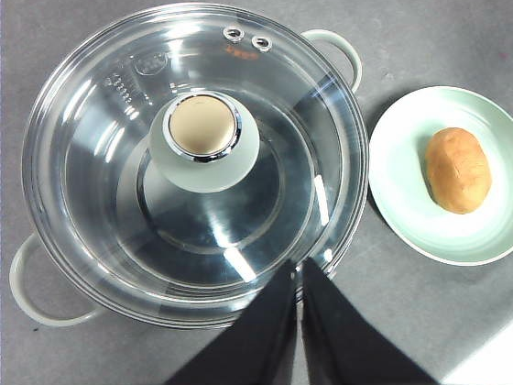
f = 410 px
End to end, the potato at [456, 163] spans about 92 millimeters.
